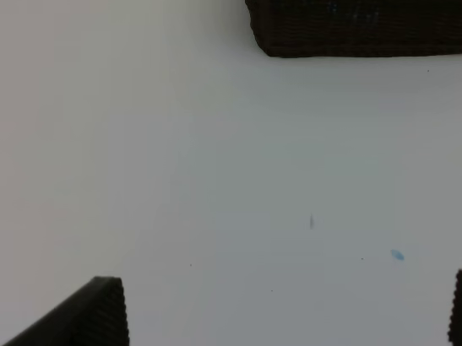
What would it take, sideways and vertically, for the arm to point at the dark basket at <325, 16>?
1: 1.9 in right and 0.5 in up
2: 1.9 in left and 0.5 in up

1

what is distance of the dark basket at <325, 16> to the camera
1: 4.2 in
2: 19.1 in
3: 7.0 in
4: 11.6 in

2

